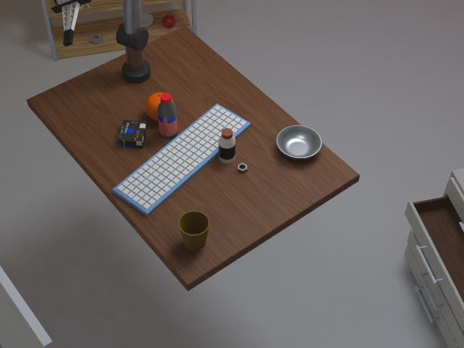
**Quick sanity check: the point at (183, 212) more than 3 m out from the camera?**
nope

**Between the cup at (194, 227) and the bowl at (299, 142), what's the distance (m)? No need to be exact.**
0.4 m

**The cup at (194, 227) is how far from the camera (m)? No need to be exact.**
1.9 m

